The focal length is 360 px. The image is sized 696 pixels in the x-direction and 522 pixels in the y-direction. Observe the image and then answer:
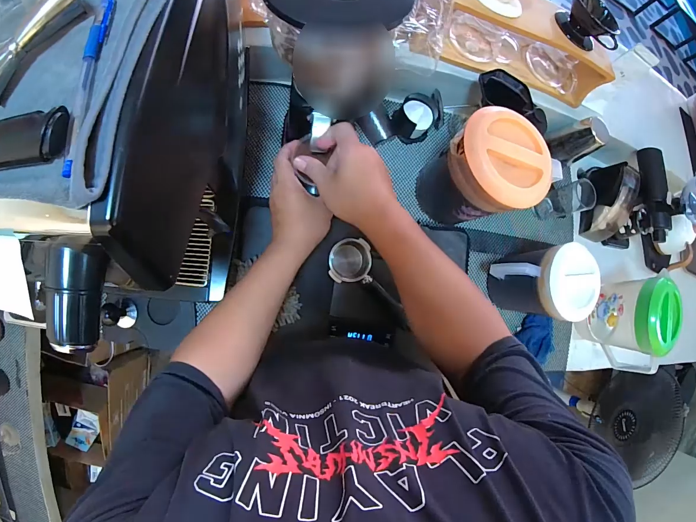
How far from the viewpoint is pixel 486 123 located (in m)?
0.460

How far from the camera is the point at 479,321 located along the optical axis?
0.419 meters

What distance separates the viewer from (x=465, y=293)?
425 millimetres

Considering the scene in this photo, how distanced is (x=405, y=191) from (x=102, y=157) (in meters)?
0.609

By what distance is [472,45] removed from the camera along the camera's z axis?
1.956ft

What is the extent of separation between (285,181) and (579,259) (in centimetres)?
48.7

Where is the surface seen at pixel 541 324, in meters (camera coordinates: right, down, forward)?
(0.426, 0.132, 0.704)

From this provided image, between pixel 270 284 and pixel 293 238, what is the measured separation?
0.072 m

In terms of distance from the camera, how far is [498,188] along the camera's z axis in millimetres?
472

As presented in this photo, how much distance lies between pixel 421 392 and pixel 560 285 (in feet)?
1.071

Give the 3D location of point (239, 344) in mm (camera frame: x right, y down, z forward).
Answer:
(-131, 102, 419)

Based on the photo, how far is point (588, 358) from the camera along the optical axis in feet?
2.504

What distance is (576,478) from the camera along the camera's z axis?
0.192m

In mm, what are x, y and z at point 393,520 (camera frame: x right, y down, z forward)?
(33, 161, 183)

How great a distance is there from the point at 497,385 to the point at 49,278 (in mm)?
418

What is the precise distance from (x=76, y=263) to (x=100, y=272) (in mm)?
21

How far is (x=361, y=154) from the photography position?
1.474 feet

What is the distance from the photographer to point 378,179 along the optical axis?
44.6 cm
